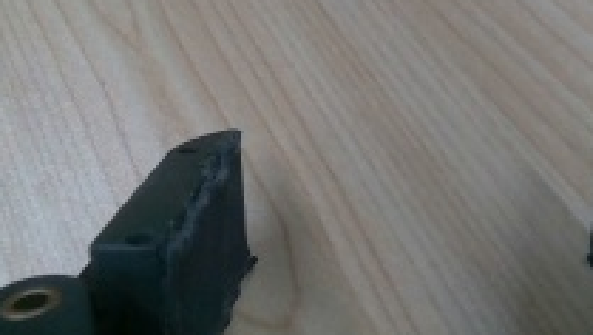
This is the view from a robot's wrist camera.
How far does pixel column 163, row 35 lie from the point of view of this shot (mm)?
I'd say 132 mm.
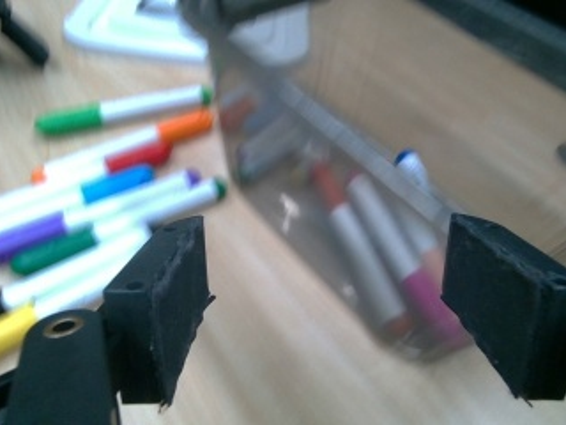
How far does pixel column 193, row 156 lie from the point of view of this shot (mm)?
I'd say 300 mm.
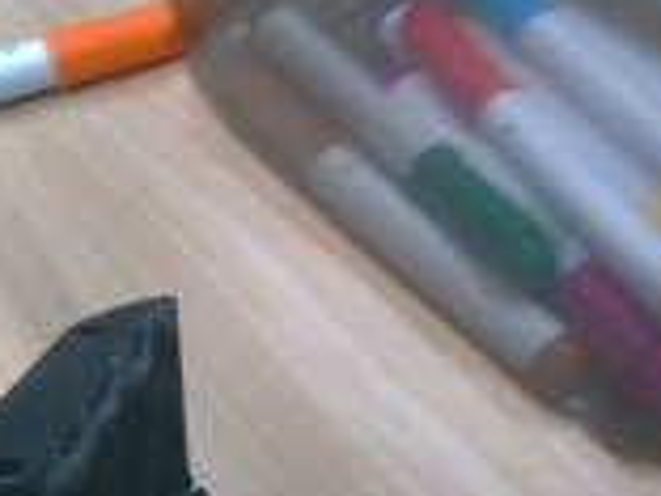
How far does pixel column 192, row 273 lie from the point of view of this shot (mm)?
I'd say 249 mm.
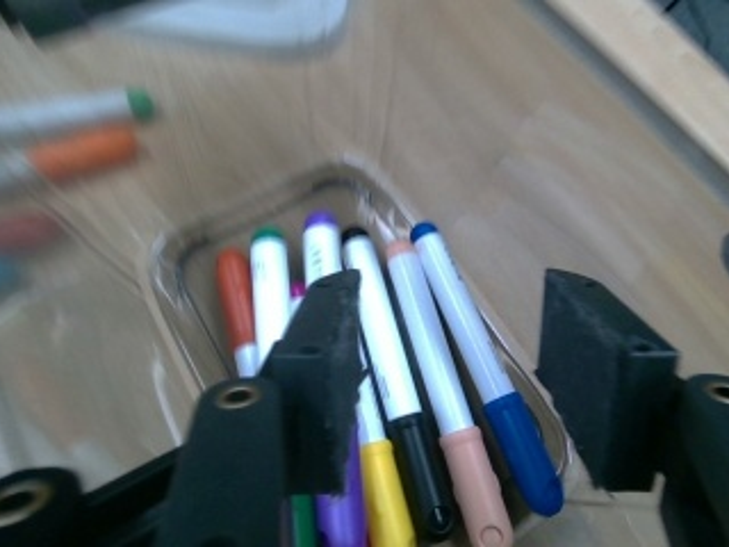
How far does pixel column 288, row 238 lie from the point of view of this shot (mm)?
I'd say 248 mm.
